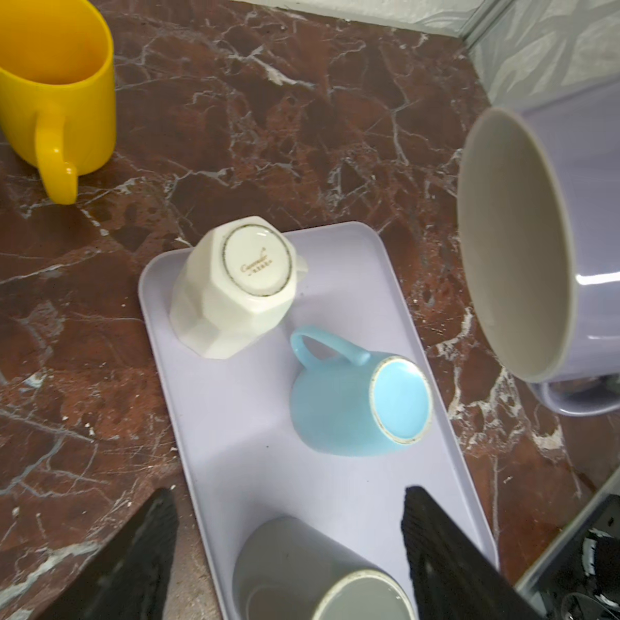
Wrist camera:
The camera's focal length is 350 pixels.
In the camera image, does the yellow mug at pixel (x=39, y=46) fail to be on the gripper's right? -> yes
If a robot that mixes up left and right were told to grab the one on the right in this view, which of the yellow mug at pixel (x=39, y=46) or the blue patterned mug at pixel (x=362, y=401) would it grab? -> the yellow mug
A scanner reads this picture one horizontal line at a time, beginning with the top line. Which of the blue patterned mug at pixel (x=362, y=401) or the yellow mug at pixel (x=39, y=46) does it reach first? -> the yellow mug
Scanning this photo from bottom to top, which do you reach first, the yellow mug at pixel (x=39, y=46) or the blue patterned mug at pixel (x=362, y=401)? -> the blue patterned mug
